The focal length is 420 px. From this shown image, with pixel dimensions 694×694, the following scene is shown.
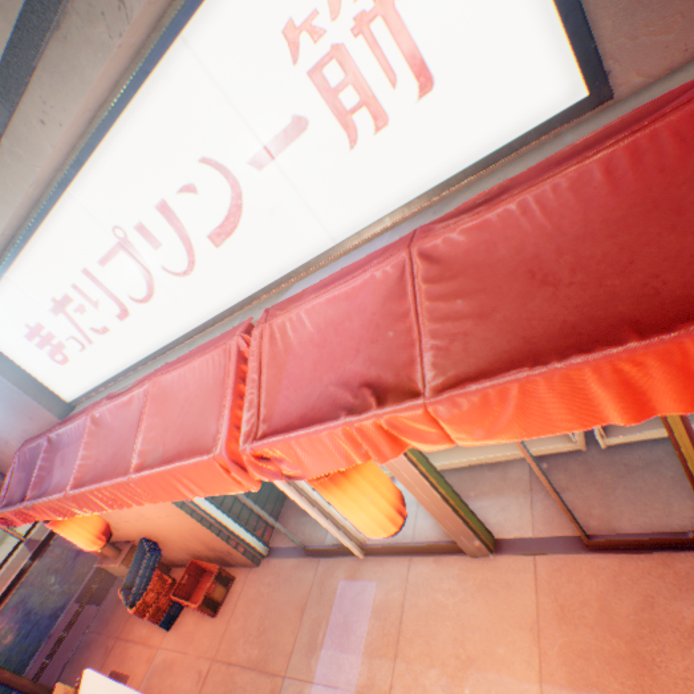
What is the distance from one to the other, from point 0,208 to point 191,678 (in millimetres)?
6491

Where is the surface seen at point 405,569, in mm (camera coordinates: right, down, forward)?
(695, 2732, 5256)

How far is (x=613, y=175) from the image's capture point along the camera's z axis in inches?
67.2

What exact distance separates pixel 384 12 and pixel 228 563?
25.3 ft

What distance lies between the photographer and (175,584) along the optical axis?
280 inches

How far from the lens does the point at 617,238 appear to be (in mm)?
1674

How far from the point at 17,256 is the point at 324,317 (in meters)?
3.13

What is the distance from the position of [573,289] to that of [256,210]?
6.36 feet

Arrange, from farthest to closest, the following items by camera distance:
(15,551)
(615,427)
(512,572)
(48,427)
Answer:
1. (15,551)
2. (48,427)
3. (615,427)
4. (512,572)

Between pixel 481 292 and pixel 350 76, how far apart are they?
127 cm

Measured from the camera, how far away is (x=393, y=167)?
238 cm

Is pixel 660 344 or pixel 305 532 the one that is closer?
pixel 660 344

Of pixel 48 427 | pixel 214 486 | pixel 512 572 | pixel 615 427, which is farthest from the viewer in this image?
pixel 48 427

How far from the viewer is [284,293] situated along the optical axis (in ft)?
10.3

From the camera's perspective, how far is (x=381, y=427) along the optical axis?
201 centimetres

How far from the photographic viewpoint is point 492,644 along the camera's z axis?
4.16 meters

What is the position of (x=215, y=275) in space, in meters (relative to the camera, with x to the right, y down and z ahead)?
(-1.03, -0.56, 3.23)

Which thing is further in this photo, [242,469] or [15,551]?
[15,551]

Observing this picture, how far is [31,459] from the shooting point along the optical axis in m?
5.46

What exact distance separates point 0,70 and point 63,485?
3.84 meters

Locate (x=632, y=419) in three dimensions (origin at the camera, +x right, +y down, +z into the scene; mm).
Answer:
(1001, 258, 1565)

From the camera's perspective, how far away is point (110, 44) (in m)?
2.08

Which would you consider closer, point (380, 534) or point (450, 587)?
point (380, 534)
